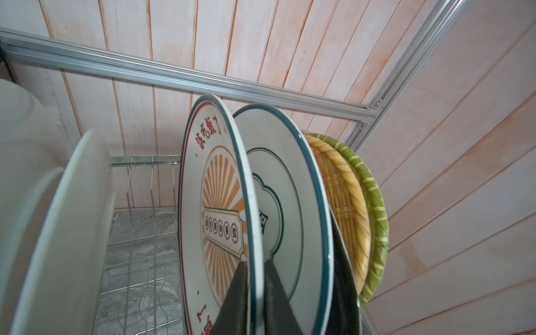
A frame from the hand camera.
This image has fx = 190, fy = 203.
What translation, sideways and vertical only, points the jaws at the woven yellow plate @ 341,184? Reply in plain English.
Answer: To center the woven yellow plate @ 341,184 on the tool axis, the gripper moves 6.8 cm right and 0.7 cm up.
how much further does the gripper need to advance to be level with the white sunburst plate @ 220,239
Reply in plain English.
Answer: The approach-axis offset between the TCP and the white sunburst plate @ 220,239 is 4.8 cm.
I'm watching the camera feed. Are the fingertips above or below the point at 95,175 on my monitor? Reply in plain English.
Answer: The fingertips appear below the point at 95,175 in the picture.
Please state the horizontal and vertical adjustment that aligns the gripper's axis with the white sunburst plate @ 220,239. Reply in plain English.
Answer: In the end effector's frame, pointing the fingers straight at the white sunburst plate @ 220,239 calls for a shift of 3.1 cm left and 3.0 cm down.
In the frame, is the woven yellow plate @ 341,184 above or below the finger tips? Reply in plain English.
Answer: In the frame, the woven yellow plate @ 341,184 is above the finger tips.
